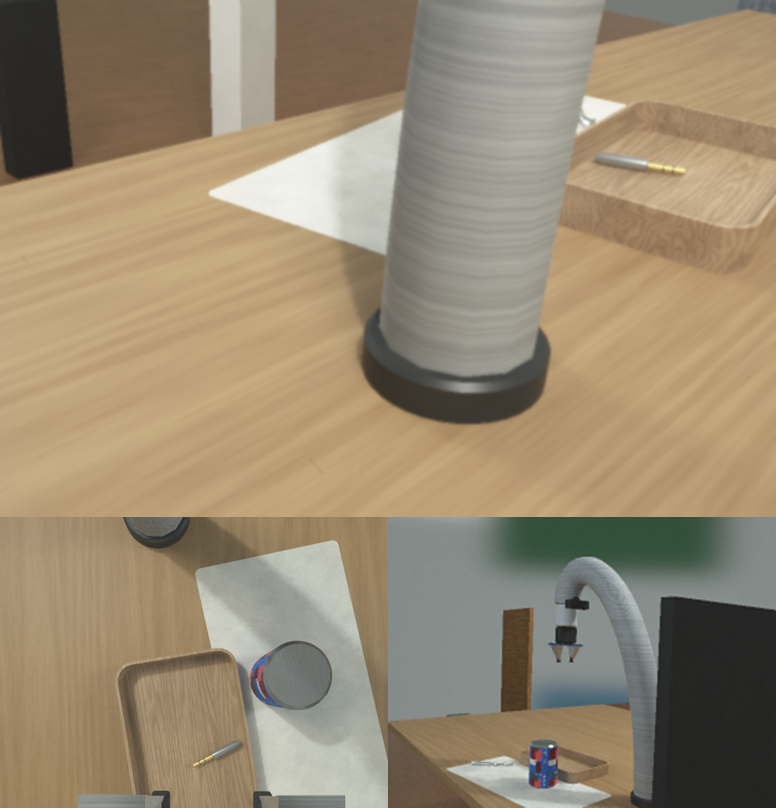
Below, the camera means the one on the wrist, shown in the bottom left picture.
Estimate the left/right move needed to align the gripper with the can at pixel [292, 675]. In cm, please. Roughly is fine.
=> 8 cm right, approximately.
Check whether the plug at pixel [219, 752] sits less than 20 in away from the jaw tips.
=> yes
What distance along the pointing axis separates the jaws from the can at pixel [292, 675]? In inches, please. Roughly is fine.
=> I'd say 8 in.
